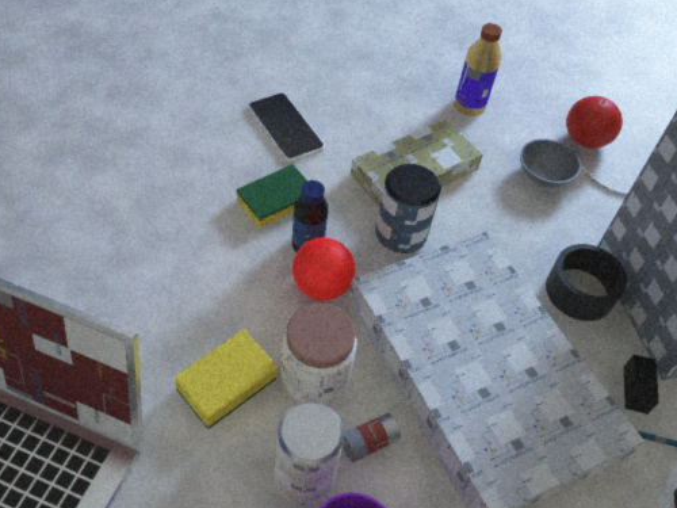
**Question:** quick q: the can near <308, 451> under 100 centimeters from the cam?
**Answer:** yep

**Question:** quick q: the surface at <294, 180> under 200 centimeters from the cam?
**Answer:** yep

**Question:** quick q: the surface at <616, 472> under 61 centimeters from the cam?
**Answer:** nope

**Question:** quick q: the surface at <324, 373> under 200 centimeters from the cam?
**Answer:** yep

